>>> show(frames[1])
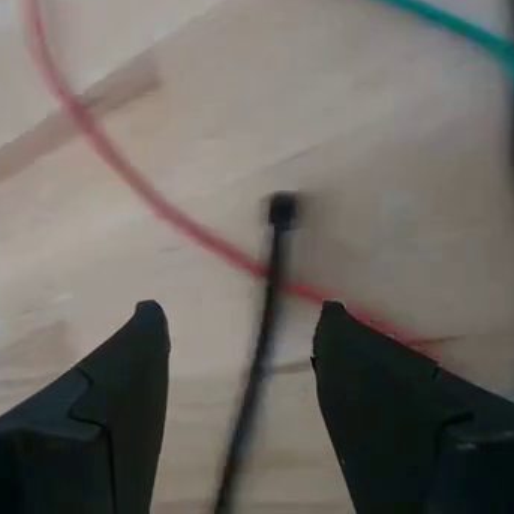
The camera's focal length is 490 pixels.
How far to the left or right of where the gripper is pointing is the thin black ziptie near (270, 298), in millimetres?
8 mm right
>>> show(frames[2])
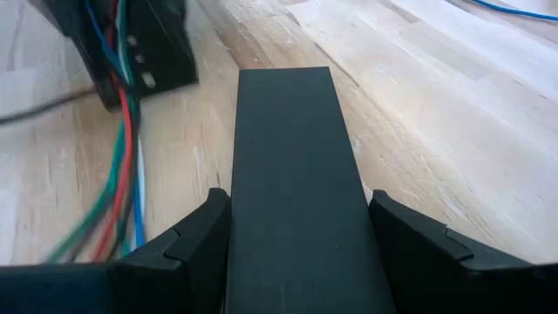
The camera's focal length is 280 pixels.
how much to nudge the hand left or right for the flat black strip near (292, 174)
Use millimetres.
6 mm left
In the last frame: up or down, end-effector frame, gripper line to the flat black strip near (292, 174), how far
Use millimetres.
14 mm up
